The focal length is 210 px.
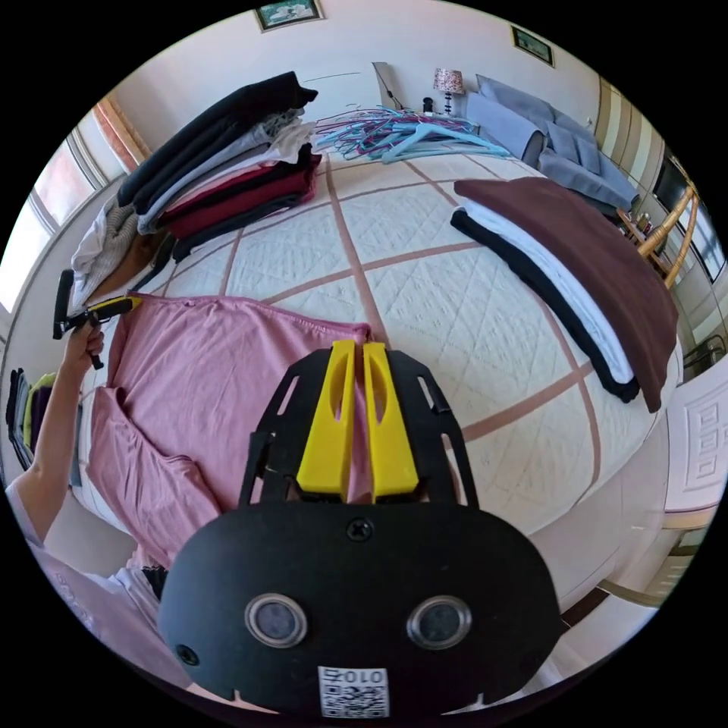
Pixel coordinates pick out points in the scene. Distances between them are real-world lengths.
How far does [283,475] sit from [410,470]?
0.134 feet

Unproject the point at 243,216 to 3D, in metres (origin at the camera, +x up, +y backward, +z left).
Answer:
(0.240, -0.245, 0.189)

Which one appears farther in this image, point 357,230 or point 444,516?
point 357,230

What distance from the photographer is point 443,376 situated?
14.6 centimetres

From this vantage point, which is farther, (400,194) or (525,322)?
(400,194)

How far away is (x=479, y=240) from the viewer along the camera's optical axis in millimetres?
182

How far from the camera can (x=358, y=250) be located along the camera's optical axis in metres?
0.201

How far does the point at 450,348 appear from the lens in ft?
0.499

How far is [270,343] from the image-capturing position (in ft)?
0.552

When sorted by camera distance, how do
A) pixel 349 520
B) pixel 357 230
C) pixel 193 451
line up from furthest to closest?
1. pixel 357 230
2. pixel 193 451
3. pixel 349 520

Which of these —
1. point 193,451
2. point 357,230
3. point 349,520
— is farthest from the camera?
point 357,230

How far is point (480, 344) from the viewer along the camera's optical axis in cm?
15.0

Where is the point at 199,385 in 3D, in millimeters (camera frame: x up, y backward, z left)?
(-13, -168, 158)

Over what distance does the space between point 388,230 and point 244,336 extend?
0.617 ft

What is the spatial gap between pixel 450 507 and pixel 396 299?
0.520ft

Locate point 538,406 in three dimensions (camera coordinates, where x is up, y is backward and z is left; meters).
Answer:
(-0.025, -0.128, -0.131)

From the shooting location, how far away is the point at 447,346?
153 millimetres

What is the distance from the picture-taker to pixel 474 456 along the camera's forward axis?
0.416ft

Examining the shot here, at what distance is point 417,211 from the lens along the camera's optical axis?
0.217m

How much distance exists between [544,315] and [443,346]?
0.108 metres

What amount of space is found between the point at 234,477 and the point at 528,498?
0.224 m

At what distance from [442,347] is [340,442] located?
0.114 m

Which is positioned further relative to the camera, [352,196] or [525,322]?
[352,196]
